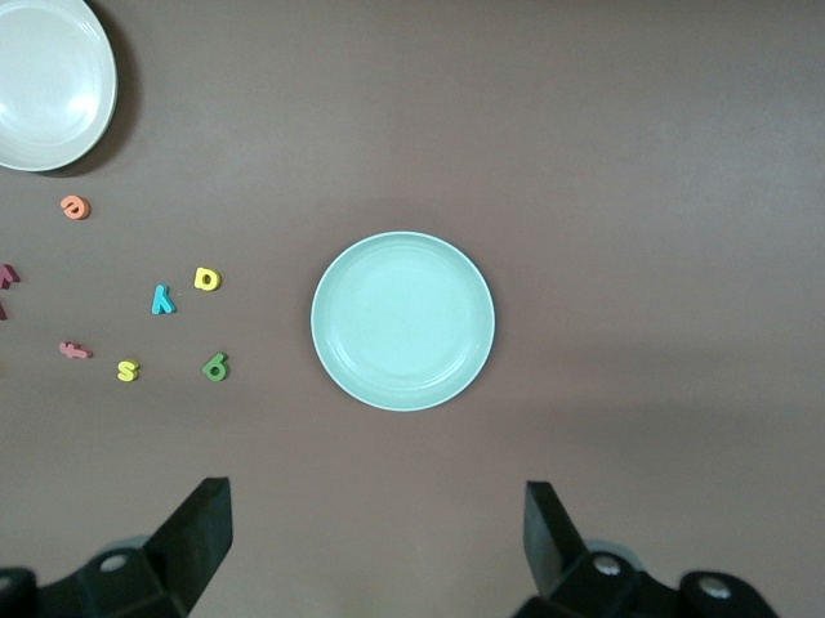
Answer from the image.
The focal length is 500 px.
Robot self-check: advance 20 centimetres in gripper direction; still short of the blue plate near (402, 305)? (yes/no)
Yes.
